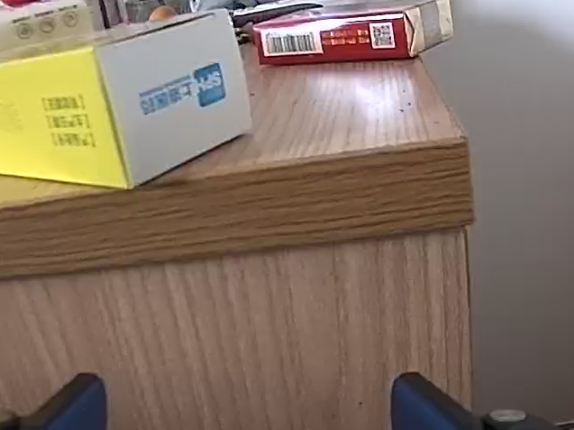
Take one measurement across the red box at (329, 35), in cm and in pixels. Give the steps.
Physical span ≈ 9.8 cm
Edge pixels: (255, 43), (453, 24)
Span in pixels = √((453 - 255)² + (43 - 24)²) = 199 px
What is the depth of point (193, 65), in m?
0.189
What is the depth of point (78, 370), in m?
0.229
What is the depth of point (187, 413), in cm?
23.0
